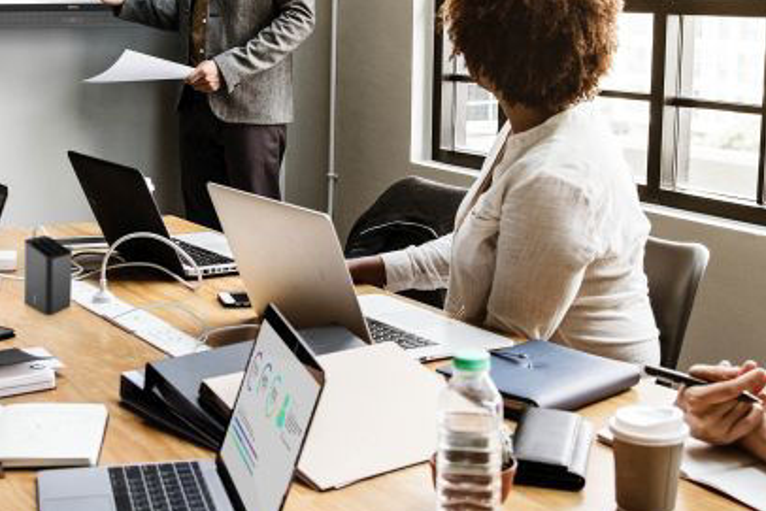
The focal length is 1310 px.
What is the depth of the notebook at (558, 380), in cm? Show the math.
Endpoints: (488, 366), (645, 375)
Real size ≈ 22.9 cm
Apparent size = sqrt((645 - 488)^2 + (375 - 366)^2) = 157 px
Distance from the camera = focal length * real size / apparent size = 1310 * 22.9 / 157 = 191.1 cm
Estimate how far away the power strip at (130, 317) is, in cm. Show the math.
Endpoints: (72, 281), (201, 350)
Real size ≈ 27.0 cm
Apparent size = sqrt((201 - 72)^2 + (350 - 281)^2) = 146 px
Distance from the camera = focal length * real size / apparent size = 1310 * 27.0 / 146 = 242.3 cm
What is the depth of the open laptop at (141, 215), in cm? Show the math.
Endpoints: (69, 151), (203, 279)
Real size ≈ 40.8 cm
Apparent size = sqrt((203 - 69)^2 + (279 - 151)^2) = 185 px
Distance from the camera = focal length * real size / apparent size = 1310 * 40.8 / 185 = 288.9 cm
